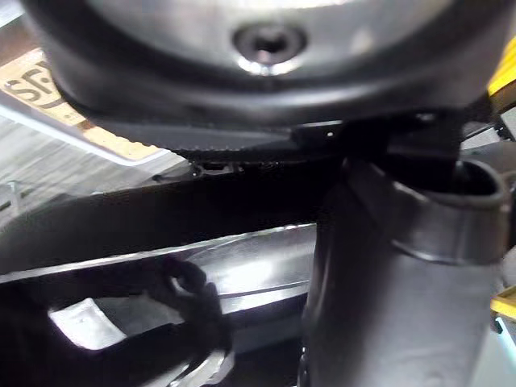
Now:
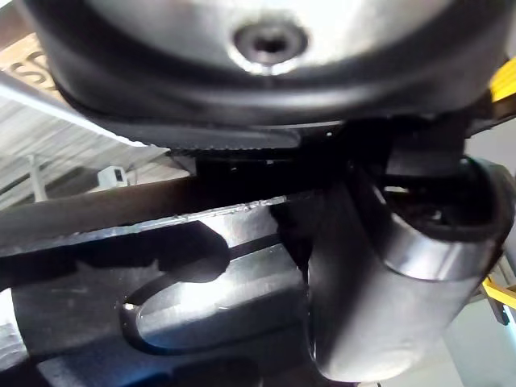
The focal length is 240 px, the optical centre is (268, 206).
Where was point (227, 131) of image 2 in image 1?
on the gripper
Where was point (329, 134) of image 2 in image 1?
on the gripper
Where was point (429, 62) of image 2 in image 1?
on the gripper
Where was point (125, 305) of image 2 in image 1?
hidden
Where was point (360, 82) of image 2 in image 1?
on the gripper
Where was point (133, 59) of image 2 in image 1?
on the gripper
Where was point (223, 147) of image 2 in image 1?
on the gripper
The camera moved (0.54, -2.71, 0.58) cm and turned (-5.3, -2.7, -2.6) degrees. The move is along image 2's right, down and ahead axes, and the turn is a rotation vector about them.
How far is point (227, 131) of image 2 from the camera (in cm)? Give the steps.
Match in image 1: it moves with the camera, so can't triangulate
Depth by eye ≈ 5.3 cm
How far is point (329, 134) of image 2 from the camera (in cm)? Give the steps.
Match in image 1: it moves with the camera, so can't triangulate
Depth by eye ≈ 6.0 cm
